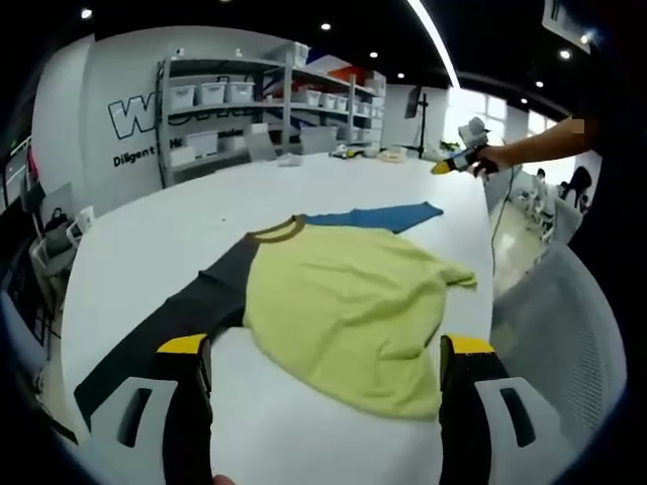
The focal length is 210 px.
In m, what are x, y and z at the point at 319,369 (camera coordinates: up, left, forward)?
(-0.133, 0.008, 0.197)

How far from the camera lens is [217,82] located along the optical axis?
1.921 m

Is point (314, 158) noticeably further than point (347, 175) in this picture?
Yes

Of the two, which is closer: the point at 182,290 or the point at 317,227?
the point at 182,290

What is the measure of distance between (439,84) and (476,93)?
1.051 m

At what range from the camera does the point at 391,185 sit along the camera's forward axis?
835 millimetres

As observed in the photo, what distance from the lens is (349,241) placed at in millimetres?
423

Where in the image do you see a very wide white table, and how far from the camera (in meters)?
[334, 177], 0.892 meters

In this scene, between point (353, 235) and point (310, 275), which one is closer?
point (310, 275)

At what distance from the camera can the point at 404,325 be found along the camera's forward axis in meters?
0.249

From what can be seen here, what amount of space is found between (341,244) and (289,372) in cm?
26.8

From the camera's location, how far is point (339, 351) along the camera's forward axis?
218 mm

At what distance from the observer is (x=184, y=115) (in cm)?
177.6

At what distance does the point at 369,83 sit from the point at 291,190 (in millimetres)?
4961

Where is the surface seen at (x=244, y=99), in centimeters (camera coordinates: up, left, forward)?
(154.5, 90.6, 182.4)

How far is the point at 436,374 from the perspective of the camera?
0.189 metres

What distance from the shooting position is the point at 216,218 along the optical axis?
499mm

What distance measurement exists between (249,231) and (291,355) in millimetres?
294
